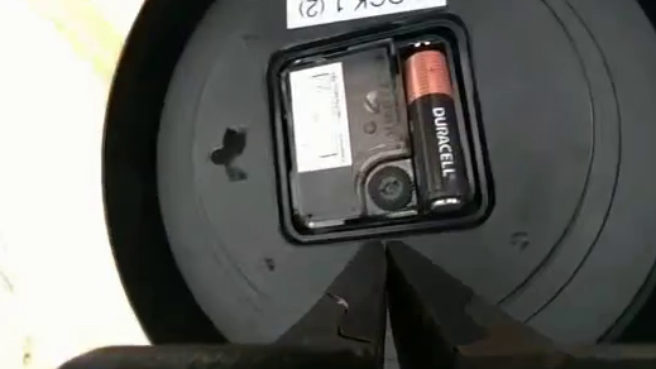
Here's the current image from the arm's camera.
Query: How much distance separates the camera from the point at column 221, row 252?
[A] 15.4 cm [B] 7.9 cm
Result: A
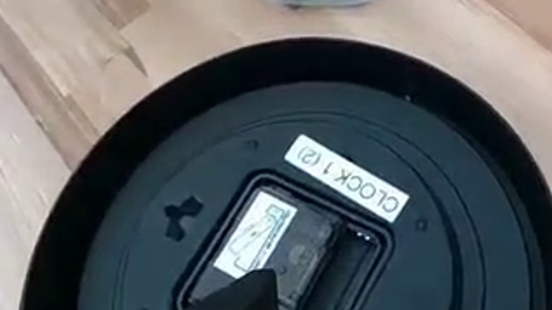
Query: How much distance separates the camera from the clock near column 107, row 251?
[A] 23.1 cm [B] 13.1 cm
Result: A
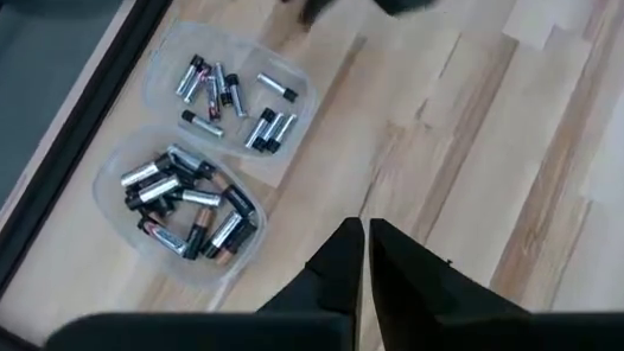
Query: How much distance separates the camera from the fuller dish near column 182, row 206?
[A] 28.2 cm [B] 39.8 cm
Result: B
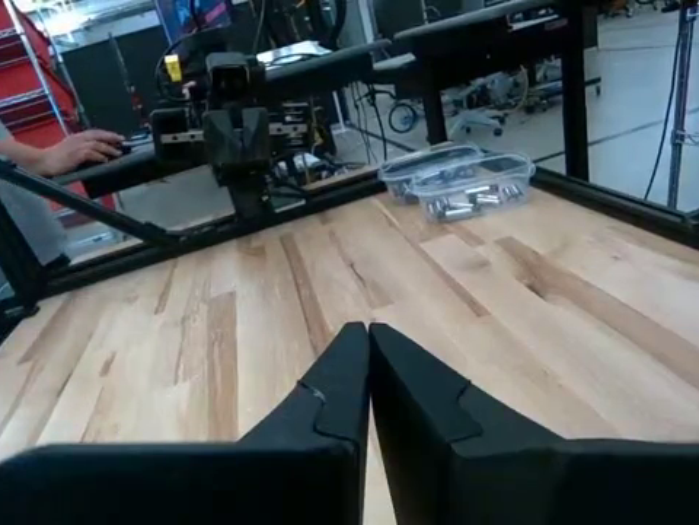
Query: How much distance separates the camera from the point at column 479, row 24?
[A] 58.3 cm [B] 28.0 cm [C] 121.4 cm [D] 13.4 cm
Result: C
